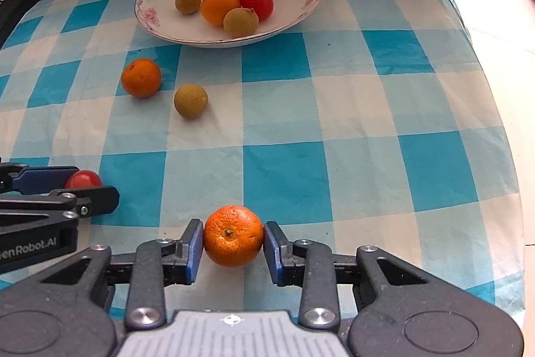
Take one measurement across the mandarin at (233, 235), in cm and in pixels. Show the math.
Real size ≈ 2.9 cm
Opposite edges: (233, 205), (233, 266)
Size in pixels = 266 - 205 = 61 px
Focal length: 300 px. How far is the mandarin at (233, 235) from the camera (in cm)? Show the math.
Distance from the camera = focal length · real size / size in pixels = 300 · 2.9 / 61 = 14.3 cm
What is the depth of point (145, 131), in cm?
22.3
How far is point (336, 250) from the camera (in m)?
0.164
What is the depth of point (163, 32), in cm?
24.2
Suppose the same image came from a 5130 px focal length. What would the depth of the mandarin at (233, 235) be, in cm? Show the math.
Distance from the camera = focal length · real size / size in pixels = 5130 · 2.9 / 61 = 243.9 cm
